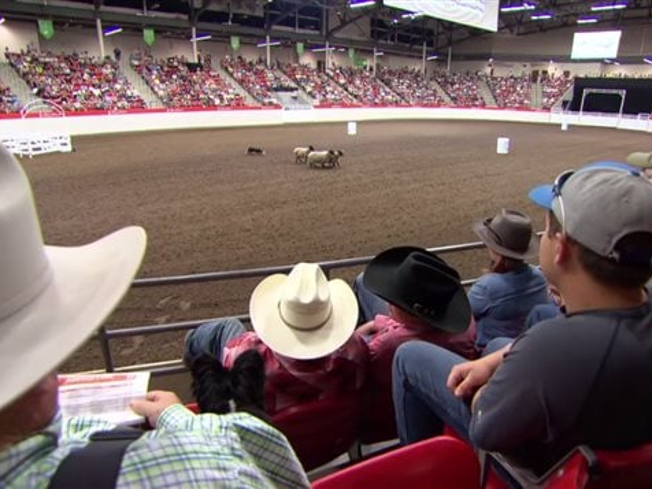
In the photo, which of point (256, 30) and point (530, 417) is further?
point (256, 30)

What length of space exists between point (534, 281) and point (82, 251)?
8.37 ft

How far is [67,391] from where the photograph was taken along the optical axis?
1.96 metres

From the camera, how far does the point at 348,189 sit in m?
10.1

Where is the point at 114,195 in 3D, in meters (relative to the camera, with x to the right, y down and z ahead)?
(-4.22, -0.98, 9.41)

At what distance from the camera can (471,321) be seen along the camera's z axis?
7.98 ft

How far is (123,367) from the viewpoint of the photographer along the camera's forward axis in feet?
12.8

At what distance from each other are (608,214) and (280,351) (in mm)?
1342

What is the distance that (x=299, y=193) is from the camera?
31.8ft

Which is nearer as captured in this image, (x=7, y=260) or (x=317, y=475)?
(x=7, y=260)

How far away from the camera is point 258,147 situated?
53.8 ft

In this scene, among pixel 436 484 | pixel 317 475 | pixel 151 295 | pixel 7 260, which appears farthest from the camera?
pixel 151 295

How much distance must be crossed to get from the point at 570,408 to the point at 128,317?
4.52 meters

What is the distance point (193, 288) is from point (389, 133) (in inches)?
726

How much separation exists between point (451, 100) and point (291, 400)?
46936 millimetres

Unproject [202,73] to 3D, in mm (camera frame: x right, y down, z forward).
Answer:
(-8233, -11400, 31201)

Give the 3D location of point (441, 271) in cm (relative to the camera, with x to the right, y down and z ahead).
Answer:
(59, 14, 233)

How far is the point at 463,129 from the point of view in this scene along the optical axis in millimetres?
25140

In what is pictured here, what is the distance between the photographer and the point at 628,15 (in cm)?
3756

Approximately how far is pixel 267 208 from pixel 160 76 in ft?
80.2

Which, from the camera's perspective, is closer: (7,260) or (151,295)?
(7,260)

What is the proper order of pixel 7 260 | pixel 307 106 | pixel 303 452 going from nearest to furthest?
pixel 7 260, pixel 303 452, pixel 307 106

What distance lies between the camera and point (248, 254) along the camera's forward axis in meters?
6.45
